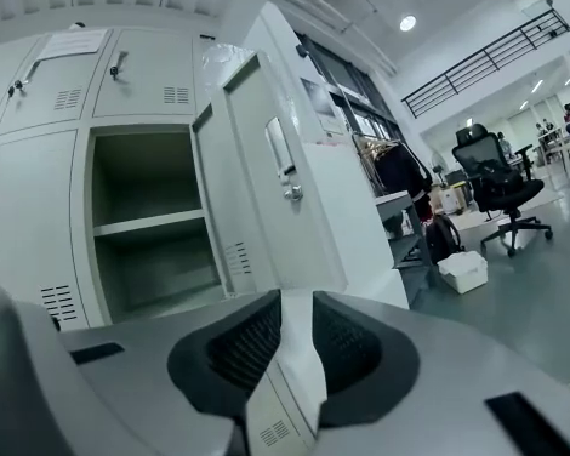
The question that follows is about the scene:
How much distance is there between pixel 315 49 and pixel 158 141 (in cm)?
451.7

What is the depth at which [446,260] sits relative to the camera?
44.67 inches

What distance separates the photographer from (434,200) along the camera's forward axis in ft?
9.714

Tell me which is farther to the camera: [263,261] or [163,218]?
[163,218]

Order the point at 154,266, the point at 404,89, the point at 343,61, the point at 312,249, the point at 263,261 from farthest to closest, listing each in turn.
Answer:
the point at 404,89, the point at 343,61, the point at 154,266, the point at 263,261, the point at 312,249

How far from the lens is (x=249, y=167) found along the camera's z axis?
30.4 cm

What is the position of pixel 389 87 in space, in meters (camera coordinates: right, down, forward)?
(3.495, -4.525, 4.412)

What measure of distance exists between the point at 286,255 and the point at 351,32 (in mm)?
5755

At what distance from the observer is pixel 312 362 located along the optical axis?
1.199 feet

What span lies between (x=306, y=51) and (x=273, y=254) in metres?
2.661

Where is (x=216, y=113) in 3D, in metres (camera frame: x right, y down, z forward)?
(-0.150, -0.240, 0.331)

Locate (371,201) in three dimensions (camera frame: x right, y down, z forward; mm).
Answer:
(336, -95, 661)

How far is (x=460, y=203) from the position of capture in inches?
103.81

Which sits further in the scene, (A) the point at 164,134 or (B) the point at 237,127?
(A) the point at 164,134

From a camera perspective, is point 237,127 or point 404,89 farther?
point 404,89

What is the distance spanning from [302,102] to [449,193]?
3.318 metres

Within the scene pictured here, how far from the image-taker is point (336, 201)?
21.28 inches

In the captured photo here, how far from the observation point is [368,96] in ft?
12.361

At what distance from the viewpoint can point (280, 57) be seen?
57.74 inches

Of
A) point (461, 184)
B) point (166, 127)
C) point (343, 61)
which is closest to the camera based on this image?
point (166, 127)

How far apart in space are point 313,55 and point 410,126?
370.0 centimetres

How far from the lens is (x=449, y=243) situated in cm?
136.0

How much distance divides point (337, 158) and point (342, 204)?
0.584 feet
